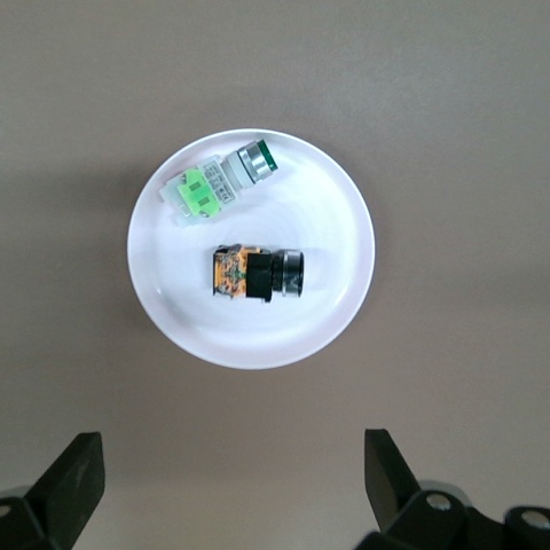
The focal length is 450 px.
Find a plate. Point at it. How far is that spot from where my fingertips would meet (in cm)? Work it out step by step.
Where the fingertips would meet: pixel (233, 438), depth ~ 16.4 cm
Plate: pixel (309, 209), depth ~ 33.8 cm
Ahead = object depth - fingertip depth = 33.8 - 16.4 = 17.4 cm
Right of the fingertips ~ 4.7 cm
Down from the fingertips ~ -11.1 cm
Distance = sqrt(ahead**2 + right**2 + down**2) = sqrt(17.4**2 + 4.7**2 + (-11.1)**2) = 21.2 cm
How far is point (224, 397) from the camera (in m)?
0.390
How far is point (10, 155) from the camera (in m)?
0.329
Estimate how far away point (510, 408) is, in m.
0.391
